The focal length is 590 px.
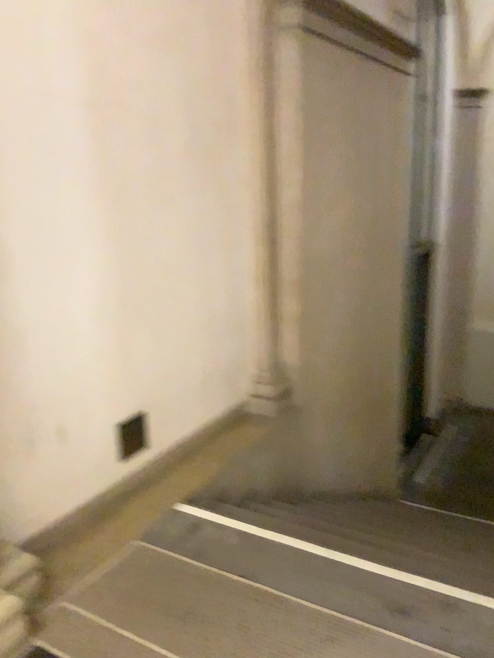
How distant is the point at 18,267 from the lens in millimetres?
2250

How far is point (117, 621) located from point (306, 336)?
2257 millimetres

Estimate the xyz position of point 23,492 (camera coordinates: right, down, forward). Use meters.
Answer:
(-0.91, 0.66, 2.39)

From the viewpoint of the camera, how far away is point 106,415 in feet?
9.10

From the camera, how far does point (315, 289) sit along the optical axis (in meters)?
3.91

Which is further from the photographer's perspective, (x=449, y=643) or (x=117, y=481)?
(x=117, y=481)

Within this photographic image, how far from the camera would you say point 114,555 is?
2.47 m

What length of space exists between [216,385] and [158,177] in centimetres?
129

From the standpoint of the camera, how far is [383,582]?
7.34 feet

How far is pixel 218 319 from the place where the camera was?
11.5ft

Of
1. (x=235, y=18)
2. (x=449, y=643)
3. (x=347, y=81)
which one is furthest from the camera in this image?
(x=347, y=81)

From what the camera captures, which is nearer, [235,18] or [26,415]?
[26,415]

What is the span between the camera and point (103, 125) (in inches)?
101

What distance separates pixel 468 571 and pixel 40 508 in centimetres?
186

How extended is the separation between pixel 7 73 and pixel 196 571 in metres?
2.03

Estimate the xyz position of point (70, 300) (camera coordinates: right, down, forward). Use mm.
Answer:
(-751, -121, 2503)

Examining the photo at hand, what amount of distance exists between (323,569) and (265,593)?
0.27 metres

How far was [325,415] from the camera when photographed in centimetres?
425

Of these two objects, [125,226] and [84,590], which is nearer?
[84,590]

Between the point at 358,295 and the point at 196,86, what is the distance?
206 centimetres

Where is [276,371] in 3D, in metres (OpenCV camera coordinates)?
(0.20, 0.28, 3.90)

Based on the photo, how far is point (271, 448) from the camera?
3.68 meters

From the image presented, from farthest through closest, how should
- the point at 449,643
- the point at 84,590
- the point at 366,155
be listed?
the point at 366,155 → the point at 84,590 → the point at 449,643
